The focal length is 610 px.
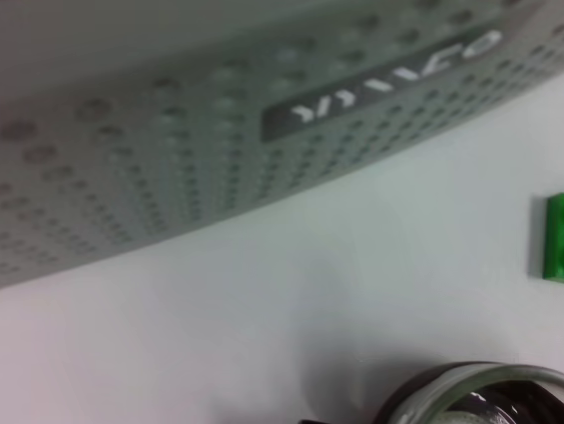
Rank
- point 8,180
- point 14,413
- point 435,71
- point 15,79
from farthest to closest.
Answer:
1. point 14,413
2. point 435,71
3. point 8,180
4. point 15,79

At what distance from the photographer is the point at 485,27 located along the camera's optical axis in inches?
4.57

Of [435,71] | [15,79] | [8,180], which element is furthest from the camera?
[435,71]

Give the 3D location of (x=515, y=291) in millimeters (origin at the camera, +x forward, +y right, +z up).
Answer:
(231, 88, -30)

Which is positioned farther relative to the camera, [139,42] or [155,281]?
[155,281]

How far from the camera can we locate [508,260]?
0.233 meters

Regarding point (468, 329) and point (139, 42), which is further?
point (468, 329)

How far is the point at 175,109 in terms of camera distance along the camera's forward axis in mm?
91

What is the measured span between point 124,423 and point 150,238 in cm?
6.9

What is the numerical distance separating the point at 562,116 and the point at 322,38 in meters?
0.193

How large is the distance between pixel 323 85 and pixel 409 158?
0.136m

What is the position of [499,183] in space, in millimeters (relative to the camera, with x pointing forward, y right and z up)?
(239, 85, 11)

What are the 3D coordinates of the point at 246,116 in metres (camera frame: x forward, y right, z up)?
(0.107, -0.006, 0.017)

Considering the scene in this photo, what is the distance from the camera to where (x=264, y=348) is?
217 mm

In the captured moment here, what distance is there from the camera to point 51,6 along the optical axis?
0.216 ft

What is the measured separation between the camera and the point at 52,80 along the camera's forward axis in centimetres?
7.0

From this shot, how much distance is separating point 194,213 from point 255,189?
19 mm

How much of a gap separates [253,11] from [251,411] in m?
0.168

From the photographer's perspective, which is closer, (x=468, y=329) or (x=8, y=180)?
(x=8, y=180)

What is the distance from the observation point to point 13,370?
207 millimetres

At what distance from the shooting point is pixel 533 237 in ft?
0.774

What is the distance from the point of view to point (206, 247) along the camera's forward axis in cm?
22.2

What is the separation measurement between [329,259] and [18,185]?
0.463 feet
